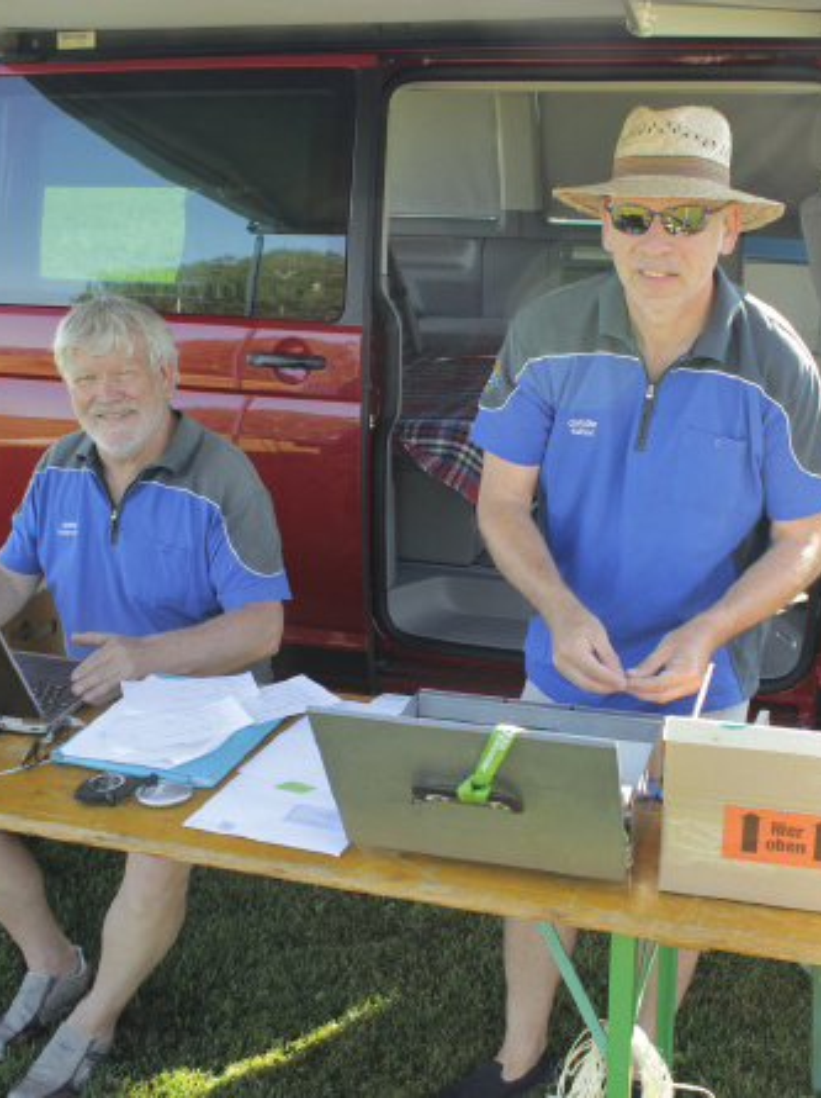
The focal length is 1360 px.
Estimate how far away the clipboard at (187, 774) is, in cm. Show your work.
Endpoints: (50, 755), (274, 731)
Physical span ≈ 37.3 cm
Span in pixels = √((274 - 50)² + (755 - 731)²) = 225 px
Distance = focal length × physical span / span in pixels = 1360 × 37.3 / 225 = 225.5 cm
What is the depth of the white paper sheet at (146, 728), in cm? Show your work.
Endpoints: (83, 728), (249, 725)
Physical span ≈ 28.5 cm
Span in pixels = √((249 - 83)² + (728 - 725)²) = 166 px
Distance = focal length × physical span / span in pixels = 1360 × 28.5 / 166 = 233.5 cm
